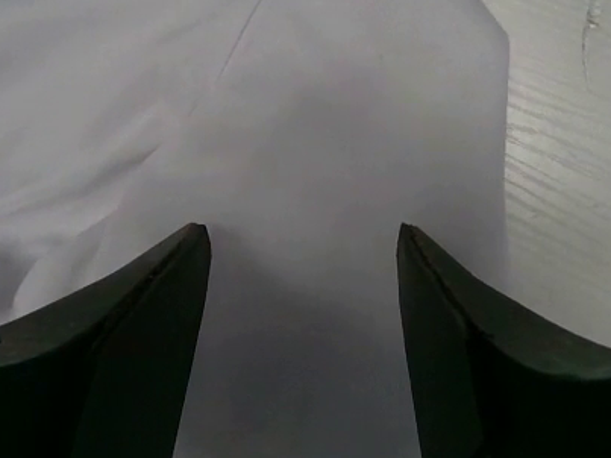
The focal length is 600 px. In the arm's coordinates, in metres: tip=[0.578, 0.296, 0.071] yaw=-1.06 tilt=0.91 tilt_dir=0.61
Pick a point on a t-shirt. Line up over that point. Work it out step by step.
T-shirt: pixel (220, 88)
Spot straight below the gripper: (320, 229)
Gap right in the picture: about -0.031 m
Gap up in the picture: about 0.044 m
Picture right, in the arm's axes = (cos(yaw), sin(yaw)) = (cos(-1.06), sin(-1.06)) = (0.489, -0.872)
Picture up, in the arm's axes = (-sin(yaw), cos(yaw)) = (0.872, 0.489)
Move = gap right * picture right + gap up * picture up = -0.031 * (0.489, -0.872) + 0.044 * (0.872, 0.489) = (0.023, 0.049) m
Target = tip + move = (0.578, 0.296) + (0.023, 0.049) = (0.601, 0.345) m
Length of the move = sqrt(0.023^2 + 0.049^2) = 0.054 m
Already lined up (within 0.02 m)? 0.054 >= 0.02, so no
